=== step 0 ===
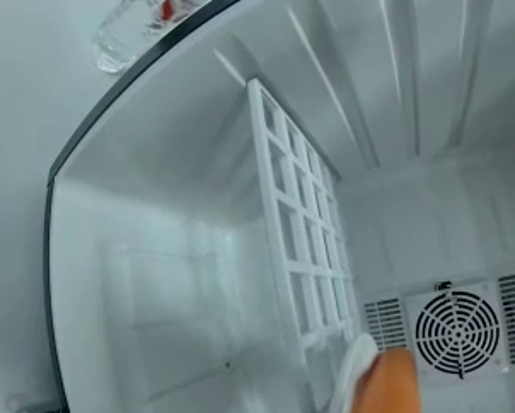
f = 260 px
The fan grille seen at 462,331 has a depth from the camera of 6 inches.
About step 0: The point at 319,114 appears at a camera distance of 7 inches.
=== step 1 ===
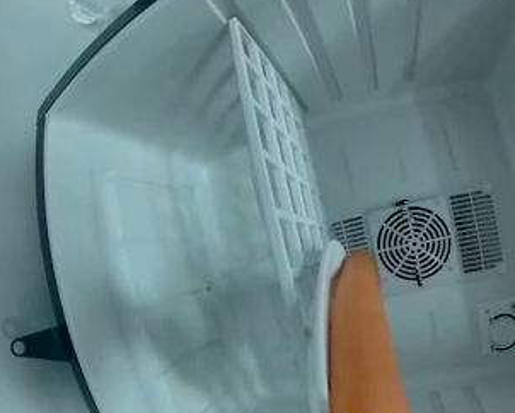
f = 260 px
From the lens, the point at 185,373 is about 9 inches away.
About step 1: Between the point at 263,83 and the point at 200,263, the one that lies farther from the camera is the point at 200,263.
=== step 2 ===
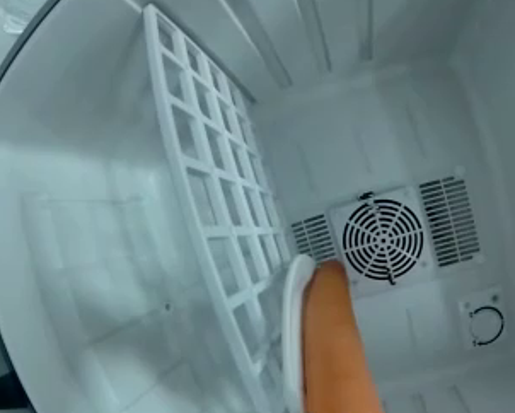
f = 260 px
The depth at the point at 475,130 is 8 inches.
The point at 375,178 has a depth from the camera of 9 inches.
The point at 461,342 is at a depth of 7 inches.
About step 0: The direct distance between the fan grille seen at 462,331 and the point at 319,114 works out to 8 inches.
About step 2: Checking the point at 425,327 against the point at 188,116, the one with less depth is the point at 188,116.
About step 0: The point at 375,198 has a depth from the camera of 10 inches.
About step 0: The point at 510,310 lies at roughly 6 inches from the camera.
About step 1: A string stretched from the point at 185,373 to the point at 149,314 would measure 3 inches.
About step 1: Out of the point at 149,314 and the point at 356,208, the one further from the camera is the point at 356,208.
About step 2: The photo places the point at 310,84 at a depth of 10 inches.
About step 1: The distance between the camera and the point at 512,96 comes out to 7 inches.
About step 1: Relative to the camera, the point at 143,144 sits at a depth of 11 inches.
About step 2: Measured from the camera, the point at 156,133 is 11 inches away.
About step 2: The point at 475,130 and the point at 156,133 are 12 inches apart.
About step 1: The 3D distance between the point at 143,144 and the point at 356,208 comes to 9 inches.
